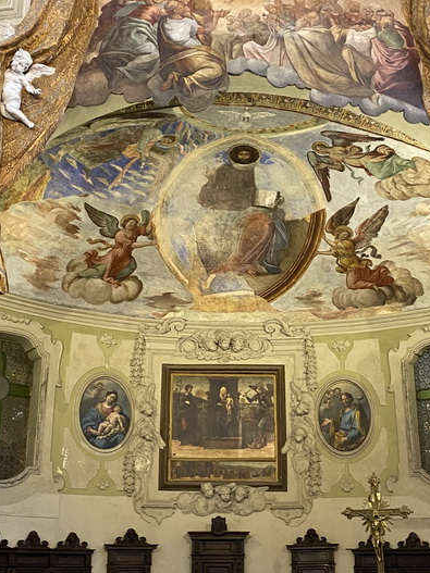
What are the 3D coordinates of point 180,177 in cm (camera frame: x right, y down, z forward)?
(-63, -198, 1606)

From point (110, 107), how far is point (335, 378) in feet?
23.0

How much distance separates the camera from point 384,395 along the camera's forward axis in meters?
16.6

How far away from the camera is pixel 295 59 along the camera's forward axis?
12.7 meters

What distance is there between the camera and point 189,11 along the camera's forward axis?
40.6ft

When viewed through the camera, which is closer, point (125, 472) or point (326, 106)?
point (326, 106)

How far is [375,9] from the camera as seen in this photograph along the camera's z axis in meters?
12.3

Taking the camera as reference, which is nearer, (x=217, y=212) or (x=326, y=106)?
(x=326, y=106)

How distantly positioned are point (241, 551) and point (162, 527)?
1.48m

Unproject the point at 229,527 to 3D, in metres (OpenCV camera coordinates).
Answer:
(0.26, 4.43, 16.03)

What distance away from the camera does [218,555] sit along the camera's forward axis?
15728 millimetres

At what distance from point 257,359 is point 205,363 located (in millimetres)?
1034

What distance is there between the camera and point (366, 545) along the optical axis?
1560cm

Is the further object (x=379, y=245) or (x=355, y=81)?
(x=379, y=245)

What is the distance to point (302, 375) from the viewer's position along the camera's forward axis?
1705 centimetres

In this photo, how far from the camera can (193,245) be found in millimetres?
16827

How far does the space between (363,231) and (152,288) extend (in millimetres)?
4170

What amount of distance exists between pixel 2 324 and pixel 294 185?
229 inches

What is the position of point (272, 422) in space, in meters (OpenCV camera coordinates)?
(1.11, 2.61, 16.76)

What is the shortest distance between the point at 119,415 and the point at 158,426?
0.76 metres

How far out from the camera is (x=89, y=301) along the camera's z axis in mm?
16766
